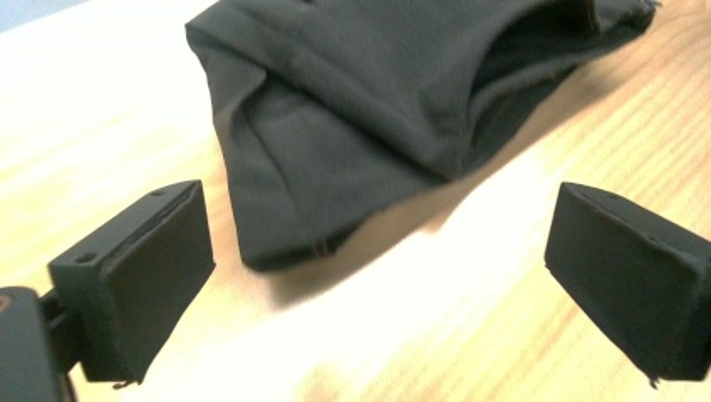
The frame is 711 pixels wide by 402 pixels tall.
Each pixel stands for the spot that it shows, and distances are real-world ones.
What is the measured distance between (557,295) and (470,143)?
0.09m

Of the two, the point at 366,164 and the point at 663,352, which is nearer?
the point at 663,352

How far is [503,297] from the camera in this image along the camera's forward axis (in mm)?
180

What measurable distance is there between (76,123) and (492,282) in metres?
0.29

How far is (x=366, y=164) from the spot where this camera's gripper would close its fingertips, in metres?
0.09

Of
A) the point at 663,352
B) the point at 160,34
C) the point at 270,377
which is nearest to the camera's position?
the point at 663,352

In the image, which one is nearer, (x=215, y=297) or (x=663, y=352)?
(x=663, y=352)

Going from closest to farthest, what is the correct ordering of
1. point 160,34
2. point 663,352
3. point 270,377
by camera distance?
point 663,352
point 270,377
point 160,34

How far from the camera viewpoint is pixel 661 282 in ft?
0.21

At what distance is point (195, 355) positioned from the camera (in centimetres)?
17.3

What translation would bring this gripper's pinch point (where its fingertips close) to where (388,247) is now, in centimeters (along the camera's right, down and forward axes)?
(1.3, 2.9, 8.9)

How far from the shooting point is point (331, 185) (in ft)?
0.63

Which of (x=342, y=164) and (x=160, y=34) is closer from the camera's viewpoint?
(x=342, y=164)

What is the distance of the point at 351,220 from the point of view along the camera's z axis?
0.18m

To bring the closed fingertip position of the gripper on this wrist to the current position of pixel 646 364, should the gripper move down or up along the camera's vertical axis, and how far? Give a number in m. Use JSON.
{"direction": "down", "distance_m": 0.034}

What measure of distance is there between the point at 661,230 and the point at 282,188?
6.16 inches

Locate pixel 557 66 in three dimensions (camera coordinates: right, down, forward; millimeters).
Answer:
(127, -86, 228)

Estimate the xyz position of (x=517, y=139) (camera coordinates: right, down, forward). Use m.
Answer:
(0.103, -0.039, 0.231)

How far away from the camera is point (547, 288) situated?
0.593 feet

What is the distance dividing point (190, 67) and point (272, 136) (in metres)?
0.13

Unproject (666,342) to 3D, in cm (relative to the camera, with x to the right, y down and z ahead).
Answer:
(5.3, 2.4, 6.2)

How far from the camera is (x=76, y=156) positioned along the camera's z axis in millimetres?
242

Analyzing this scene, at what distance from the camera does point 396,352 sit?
17.0 cm

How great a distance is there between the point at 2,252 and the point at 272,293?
16.1 centimetres

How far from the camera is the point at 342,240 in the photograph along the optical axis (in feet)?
0.64

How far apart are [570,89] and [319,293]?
220 mm

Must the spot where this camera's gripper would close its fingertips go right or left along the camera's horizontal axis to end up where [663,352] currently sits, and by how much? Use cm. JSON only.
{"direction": "right", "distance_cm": 4.9}
